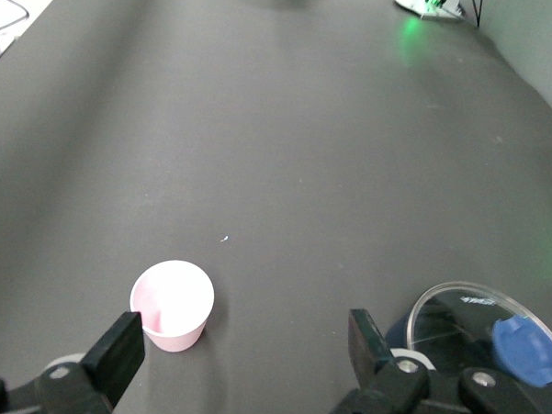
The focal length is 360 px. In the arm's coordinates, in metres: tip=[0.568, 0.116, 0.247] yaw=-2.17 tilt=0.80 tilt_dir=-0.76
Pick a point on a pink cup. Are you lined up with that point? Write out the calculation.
Pink cup: pixel (171, 305)
Spot straight below the gripper: below the image
Error right in the image ~ -0.068 m
Error up in the image ~ 0.109 m
Image right, in the arm's axes = (cos(yaw), sin(yaw)) = (cos(-2.17), sin(-2.17)) = (-0.564, -0.826)
Image up, in the arm's axes = (-sin(yaw), cos(yaw)) = (0.826, -0.564)
Move = error right * image right + error up * image up = -0.068 * (-0.564, -0.826) + 0.109 * (0.826, -0.564) = (0.128, -0.005) m
Target = tip + move = (0.568, 0.116) + (0.128, -0.005) = (0.696, 0.111) m
Length of the move = sqrt(0.128**2 + (-0.005)**2) = 0.128 m
Lined up (within 0.02 m)? 0.128 >= 0.02, so no
